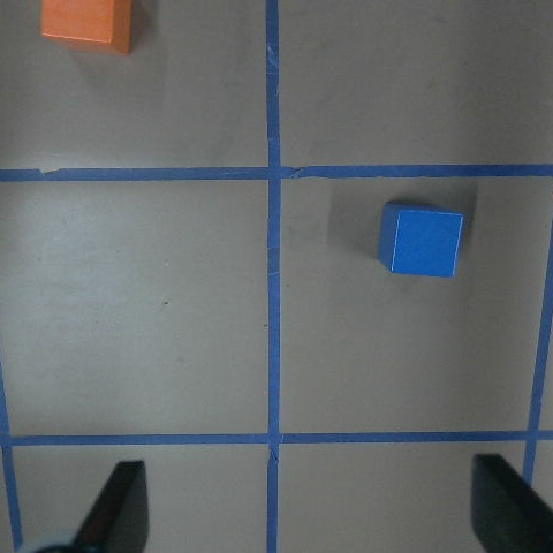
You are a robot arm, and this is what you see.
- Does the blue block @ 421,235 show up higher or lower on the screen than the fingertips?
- The blue block @ 421,235 is higher in the frame.
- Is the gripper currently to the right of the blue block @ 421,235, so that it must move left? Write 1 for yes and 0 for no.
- 0
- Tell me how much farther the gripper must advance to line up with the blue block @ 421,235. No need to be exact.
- 10in from the fingertips.
